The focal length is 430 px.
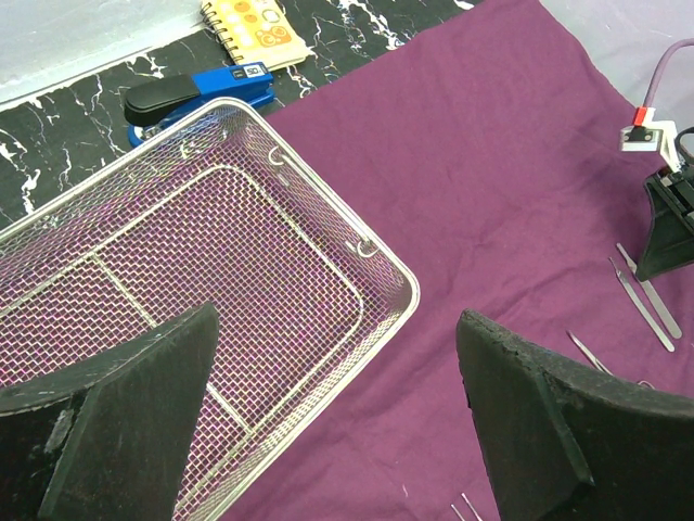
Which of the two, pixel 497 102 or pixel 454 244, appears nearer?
pixel 454 244

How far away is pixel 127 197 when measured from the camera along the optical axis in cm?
36.9

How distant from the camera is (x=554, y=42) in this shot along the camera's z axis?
583 mm

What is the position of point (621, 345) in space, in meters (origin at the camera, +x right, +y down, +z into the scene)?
(0.314, 0.091, 0.467)

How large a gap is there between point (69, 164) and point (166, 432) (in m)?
0.373

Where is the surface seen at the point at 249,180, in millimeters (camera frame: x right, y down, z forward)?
(-88, -81, 418)

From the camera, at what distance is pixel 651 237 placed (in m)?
0.468

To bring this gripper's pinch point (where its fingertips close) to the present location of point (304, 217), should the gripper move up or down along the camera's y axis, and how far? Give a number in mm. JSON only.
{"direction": "up", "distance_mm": 64}

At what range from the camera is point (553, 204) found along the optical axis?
50.0cm

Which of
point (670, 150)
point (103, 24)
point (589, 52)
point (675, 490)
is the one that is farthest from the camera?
point (589, 52)

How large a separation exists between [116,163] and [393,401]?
308mm

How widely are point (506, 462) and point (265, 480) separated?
296 mm

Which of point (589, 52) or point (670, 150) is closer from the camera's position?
point (670, 150)

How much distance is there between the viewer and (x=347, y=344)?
396 mm

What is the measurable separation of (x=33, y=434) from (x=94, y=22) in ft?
1.524

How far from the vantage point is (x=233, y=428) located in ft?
1.161

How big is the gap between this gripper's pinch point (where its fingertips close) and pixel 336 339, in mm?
253

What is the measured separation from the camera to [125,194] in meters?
0.366

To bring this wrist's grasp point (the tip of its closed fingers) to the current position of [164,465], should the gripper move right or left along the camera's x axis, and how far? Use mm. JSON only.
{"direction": "left", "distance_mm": 42}

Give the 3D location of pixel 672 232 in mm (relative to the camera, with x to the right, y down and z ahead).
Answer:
(360, -33, 452)

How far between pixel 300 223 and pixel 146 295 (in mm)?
154

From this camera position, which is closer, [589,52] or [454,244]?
[454,244]

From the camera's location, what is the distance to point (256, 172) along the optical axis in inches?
16.68

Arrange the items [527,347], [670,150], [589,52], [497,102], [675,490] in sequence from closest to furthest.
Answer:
[675,490] → [527,347] → [670,150] → [497,102] → [589,52]

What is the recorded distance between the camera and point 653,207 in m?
0.457

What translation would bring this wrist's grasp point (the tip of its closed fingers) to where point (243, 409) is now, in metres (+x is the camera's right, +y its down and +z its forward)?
(-0.079, 0.105, 0.210)

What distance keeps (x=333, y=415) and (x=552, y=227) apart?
1.078 feet
